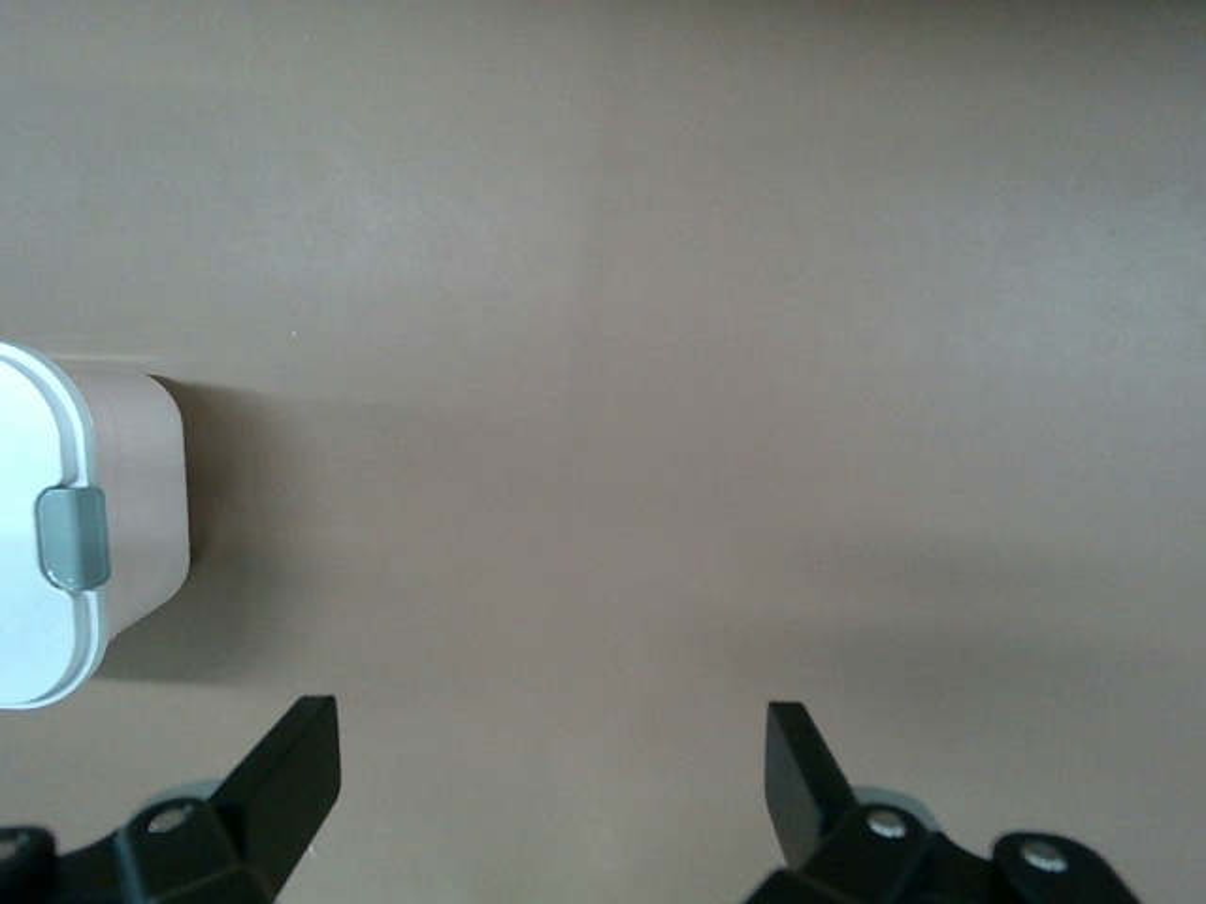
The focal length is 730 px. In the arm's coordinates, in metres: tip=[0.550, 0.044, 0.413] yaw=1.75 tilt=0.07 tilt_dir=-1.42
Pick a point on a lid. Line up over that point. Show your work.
Lid: at (51, 500)
Spot straight below the gripper: (625, 470)
Gap right in the picture ≈ -0.314 m
Gap up in the picture ≈ 0.012 m (as if seen from straight overhead; perspective puts the point's pixel below the landing spot)
Picture right, in the arm's axes = (cos(yaw), sin(yaw)) = (cos(1.75), sin(1.75)) = (-0.178, 0.984)
Picture up, in the arm's axes = (-sin(yaw), cos(yaw)) = (-0.984, -0.178)
Move = gap right × picture right + gap up × picture up = -0.314 × (-0.178, 0.984) + 0.012 × (-0.984, -0.178) = (0.044, -0.311) m
Goal = tip + move = (0.550, 0.044) + (0.044, -0.311) = (0.594, -0.267) m
Length of the move = √(0.044² + (-0.311)²) = 0.314 m
Lined up before moving (within 0.02 m)? 0.314 ≥ 0.02, so no
